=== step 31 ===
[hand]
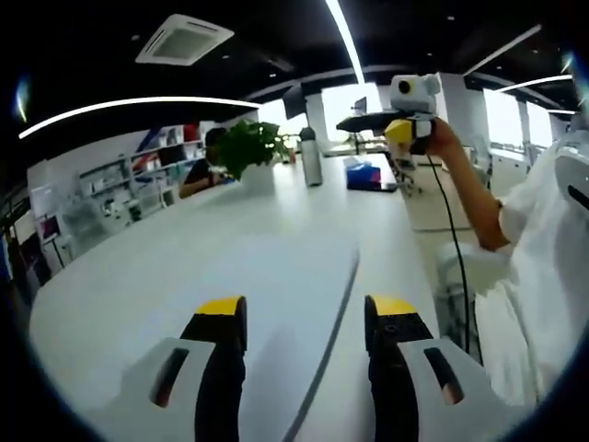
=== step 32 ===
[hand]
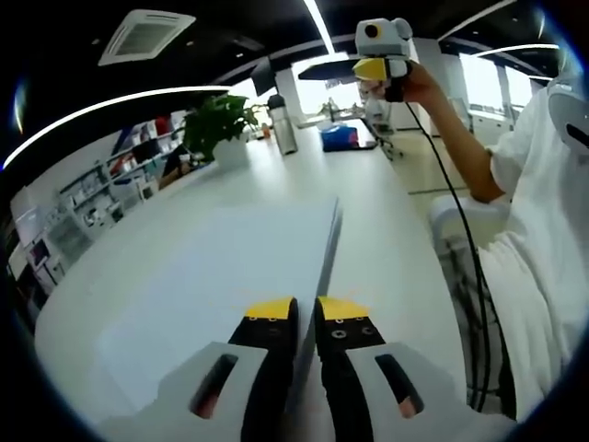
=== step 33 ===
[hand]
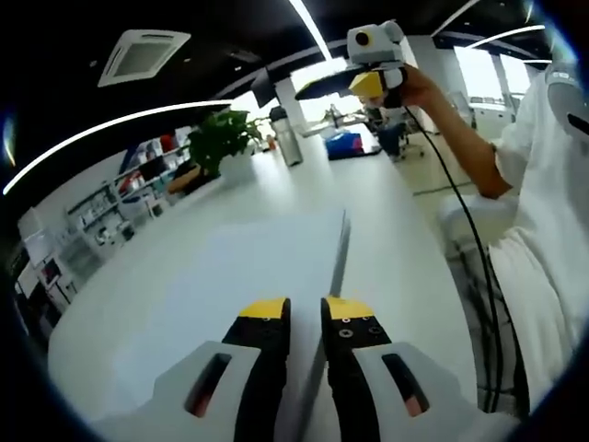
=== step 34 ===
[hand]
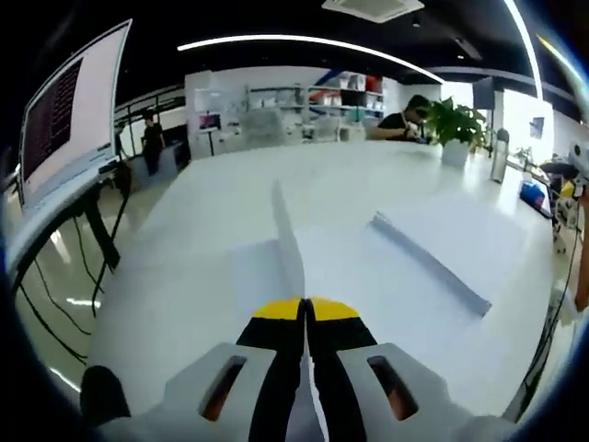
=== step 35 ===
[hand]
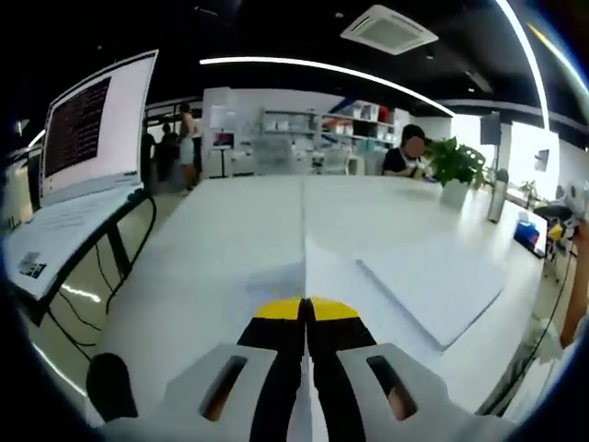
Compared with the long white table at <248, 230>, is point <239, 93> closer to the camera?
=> no
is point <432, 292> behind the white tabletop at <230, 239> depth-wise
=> no
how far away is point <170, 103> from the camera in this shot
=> roughly 378.6 centimetres
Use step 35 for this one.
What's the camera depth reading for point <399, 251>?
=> roughly 36.7 centimetres
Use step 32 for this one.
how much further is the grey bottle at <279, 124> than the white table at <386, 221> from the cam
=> roughly 44.0 centimetres
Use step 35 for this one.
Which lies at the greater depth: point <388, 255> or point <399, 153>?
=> point <399, 153>
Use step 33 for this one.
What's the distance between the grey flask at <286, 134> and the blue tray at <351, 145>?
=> roughly 23.7 centimetres
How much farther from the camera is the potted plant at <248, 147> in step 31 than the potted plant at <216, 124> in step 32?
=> 9.5 centimetres
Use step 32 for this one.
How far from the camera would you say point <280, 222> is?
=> roughly 24.2 centimetres
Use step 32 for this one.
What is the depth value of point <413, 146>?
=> roughly 344.4 centimetres
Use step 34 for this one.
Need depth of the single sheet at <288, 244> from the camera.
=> roughly 25.4 centimetres
